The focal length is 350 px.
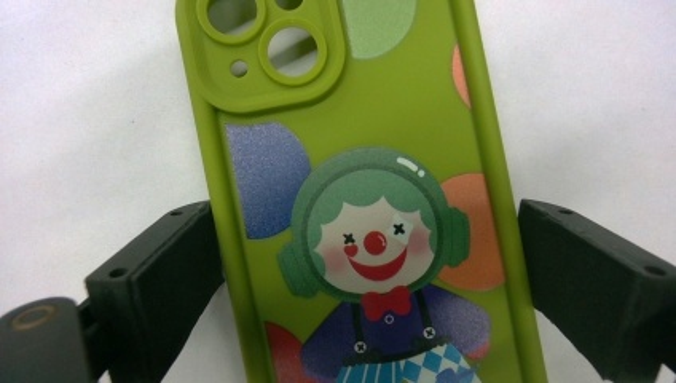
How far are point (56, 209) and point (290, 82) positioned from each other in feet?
0.256

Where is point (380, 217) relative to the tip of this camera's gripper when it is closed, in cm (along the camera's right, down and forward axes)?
(0.0, -0.1, -3.2)

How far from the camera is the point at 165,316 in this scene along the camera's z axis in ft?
0.209

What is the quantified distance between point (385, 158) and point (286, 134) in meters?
0.024

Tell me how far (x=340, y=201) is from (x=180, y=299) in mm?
39

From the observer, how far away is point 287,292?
8.2 centimetres

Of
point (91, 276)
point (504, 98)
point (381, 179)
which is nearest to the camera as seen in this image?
point (91, 276)

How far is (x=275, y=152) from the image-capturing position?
0.082 metres

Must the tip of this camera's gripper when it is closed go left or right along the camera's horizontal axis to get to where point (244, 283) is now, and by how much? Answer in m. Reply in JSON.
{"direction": "left", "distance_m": 0.032}

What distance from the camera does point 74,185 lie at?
0.099 meters

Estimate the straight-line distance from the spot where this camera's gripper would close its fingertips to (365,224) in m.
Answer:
0.032

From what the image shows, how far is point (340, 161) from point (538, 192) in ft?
0.209

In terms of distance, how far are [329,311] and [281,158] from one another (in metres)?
0.038

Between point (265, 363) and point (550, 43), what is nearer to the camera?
point (265, 363)

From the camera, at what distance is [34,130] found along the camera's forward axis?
99mm

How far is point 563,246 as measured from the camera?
0.234 feet

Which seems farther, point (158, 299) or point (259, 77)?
point (259, 77)

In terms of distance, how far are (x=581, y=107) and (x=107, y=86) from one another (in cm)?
14.1

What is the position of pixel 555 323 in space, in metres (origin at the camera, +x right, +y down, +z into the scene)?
(0.047, 0.029, 0.075)

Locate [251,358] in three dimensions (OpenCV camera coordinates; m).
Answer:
(-0.020, 0.039, 0.081)

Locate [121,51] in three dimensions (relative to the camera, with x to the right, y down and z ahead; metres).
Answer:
(-0.063, -0.041, 0.100)

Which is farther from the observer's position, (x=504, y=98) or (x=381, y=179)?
(x=504, y=98)

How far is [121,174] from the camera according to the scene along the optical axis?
0.326ft

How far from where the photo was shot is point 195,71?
0.288 feet

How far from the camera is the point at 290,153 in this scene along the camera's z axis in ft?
0.270

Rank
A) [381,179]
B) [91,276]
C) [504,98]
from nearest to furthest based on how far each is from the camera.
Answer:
[91,276]
[381,179]
[504,98]

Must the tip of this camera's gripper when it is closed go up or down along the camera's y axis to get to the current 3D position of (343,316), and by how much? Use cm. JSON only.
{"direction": "down", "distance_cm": 2.2}
